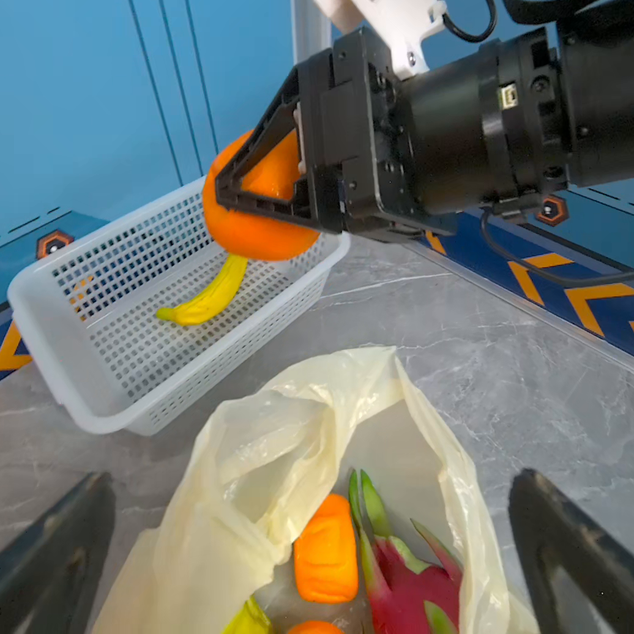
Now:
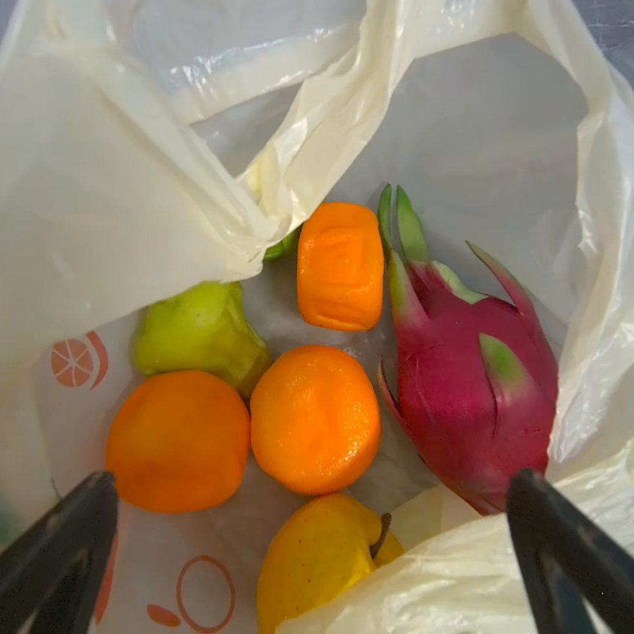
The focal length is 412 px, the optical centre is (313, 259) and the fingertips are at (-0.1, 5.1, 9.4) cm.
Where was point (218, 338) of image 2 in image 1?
[237, 626]
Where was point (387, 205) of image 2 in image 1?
[354, 487]
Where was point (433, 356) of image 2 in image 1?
[395, 623]
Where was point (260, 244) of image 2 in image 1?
[277, 567]
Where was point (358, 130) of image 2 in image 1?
[324, 485]
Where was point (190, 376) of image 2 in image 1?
out of view
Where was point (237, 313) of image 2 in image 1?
[253, 604]
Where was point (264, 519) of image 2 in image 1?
out of view
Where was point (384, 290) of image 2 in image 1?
[358, 566]
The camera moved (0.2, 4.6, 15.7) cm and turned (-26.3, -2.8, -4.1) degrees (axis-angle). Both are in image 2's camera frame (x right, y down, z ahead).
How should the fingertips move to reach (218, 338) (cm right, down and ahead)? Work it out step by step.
In image 1: (237, 626)
Lens distortion: small
Corrected for the turn = (237, 626) rotated by (26.3, 2.8, 4.1) degrees = (258, 367)
Parallax in x = 258 - 218 = 40 px
Pixels from centre = 258 - 313 = -55 px
Depth = (focal length · move right - pixels from centre · move ahead) / parallax = (412 · 0.2 - (-55) · 15.7) / 40 = (82.4 - (-863.5)) / 40 = 945.9 / 40 = 23.6 cm
Right of the camera ≈ -5.5 cm
Down from the camera ≈ 4.3 cm
From the fingertips = (right, down, depth) - fingertips = (-5.5, 4.3, 23.6) - (-0.1, 5.1, 9.4) = (-5.4, -0.8, 14.2) cm
Between the fingers? no
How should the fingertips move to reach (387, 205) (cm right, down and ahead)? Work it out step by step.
In image 1: (354, 487)
Lens distortion: small, but non-square pixels can throw off triangulation
Depth ≈ 27.9 cm
Right of the camera ≈ 5.0 cm
Down from the camera ≈ -3.4 cm
From the fingertips = (right, down, depth) - fingertips = (5.0, -3.4, 27.9) - (-0.1, 5.1, 9.4) = (5.1, -8.5, 18.5) cm
Between the fingers? no
